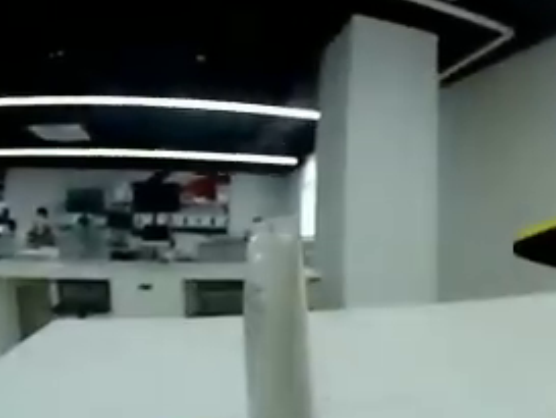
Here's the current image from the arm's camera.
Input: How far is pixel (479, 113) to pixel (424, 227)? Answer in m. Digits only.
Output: 1.445
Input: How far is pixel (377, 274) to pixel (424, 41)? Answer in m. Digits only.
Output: 1.783
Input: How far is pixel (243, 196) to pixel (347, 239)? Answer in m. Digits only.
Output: 2.804
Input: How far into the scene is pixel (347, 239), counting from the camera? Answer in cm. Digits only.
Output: 279.2
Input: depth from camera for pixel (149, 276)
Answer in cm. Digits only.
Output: 227.4
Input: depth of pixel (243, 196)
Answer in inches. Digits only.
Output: 213.7
